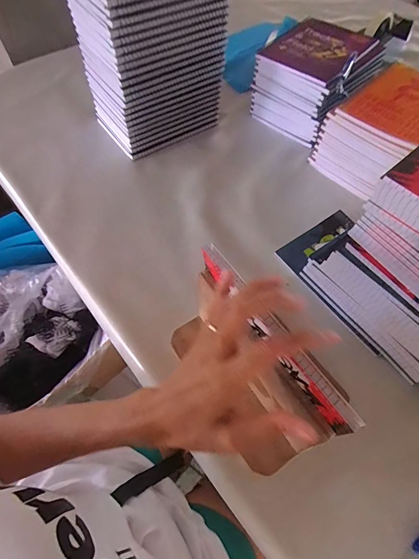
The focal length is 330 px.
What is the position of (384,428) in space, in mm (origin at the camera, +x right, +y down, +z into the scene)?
(205, 174, 382)

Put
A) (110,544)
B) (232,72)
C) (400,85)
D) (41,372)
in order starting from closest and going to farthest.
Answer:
(110,544) < (400,85) < (41,372) < (232,72)

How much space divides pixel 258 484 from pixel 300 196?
426 millimetres

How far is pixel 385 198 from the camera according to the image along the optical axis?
292 mm

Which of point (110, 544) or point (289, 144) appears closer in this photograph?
point (110, 544)

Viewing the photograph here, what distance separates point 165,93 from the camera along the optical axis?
528 millimetres

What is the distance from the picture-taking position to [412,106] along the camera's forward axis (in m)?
0.491

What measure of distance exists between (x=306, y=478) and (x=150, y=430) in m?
0.233

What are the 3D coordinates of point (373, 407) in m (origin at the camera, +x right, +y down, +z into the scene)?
(0.197, 0.154, 0.393)

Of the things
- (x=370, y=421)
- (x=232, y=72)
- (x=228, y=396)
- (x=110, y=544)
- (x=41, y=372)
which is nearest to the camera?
(x=228, y=396)

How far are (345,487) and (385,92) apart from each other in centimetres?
55.5

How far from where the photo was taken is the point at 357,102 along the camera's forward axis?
49.1 cm

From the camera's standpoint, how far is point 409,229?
29.4 centimetres

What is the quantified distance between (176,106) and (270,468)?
55.7cm

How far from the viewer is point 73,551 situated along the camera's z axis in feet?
0.749

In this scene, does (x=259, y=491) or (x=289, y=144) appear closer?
(x=259, y=491)

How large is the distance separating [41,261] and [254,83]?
1.661 feet

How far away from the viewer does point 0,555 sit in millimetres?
200

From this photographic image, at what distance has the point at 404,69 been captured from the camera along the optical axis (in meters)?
0.534

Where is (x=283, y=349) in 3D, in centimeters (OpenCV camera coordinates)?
(5.1, 4.8, 22.3)

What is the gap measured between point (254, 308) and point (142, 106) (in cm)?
43.4

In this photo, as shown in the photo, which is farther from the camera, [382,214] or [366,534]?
[366,534]

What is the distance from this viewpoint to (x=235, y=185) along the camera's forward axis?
0.552m
